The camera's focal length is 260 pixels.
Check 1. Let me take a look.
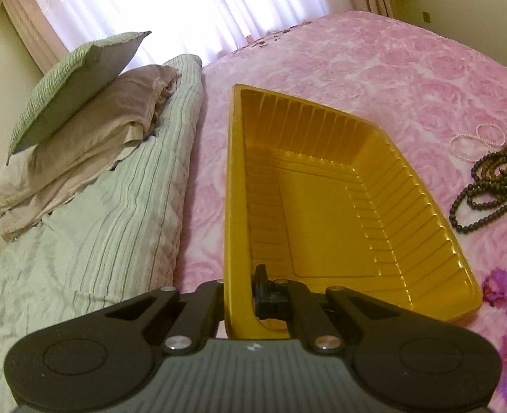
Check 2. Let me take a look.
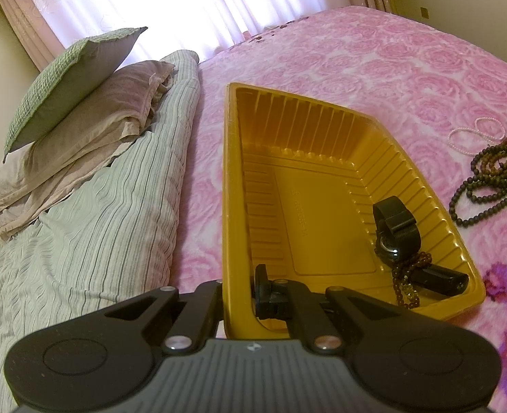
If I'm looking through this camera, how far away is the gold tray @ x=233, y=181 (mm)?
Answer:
154mm.
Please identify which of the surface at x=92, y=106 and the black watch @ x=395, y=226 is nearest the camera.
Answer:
The black watch @ x=395, y=226.
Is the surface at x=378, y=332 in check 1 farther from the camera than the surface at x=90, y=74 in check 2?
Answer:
No.
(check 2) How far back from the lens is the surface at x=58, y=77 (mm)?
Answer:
350mm.
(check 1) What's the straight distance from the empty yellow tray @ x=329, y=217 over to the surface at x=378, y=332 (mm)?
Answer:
182mm.
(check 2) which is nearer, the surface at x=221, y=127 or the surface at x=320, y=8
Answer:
The surface at x=221, y=127.
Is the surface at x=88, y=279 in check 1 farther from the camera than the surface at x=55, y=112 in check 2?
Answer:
No.
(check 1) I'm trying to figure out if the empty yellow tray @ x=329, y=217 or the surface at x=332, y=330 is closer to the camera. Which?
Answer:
The surface at x=332, y=330.
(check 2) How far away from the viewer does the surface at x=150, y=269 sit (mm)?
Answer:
274mm.
